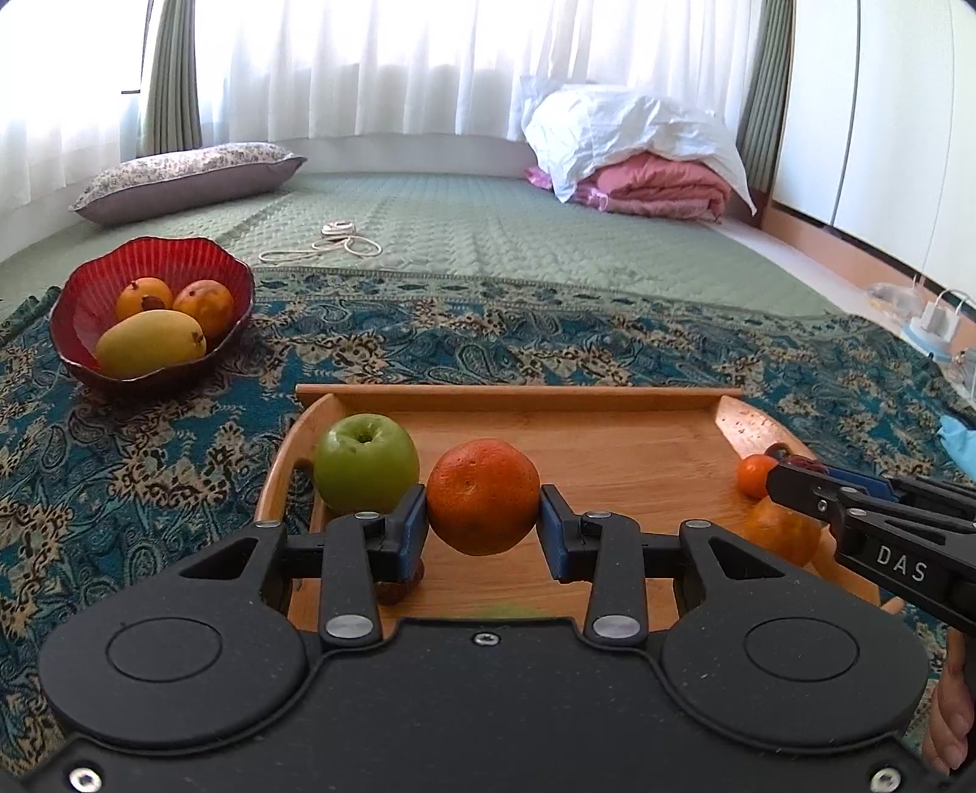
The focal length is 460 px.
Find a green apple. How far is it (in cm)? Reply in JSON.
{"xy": [365, 464], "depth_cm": 21.8}
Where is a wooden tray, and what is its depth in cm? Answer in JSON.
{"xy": [610, 427], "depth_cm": 34.1}
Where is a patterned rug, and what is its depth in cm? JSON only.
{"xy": [549, 348], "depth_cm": 45.2}
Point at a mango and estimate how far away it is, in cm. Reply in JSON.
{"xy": [149, 343], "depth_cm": 30.2}
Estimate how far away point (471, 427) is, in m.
0.325
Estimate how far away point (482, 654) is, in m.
0.056
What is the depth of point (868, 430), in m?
0.381
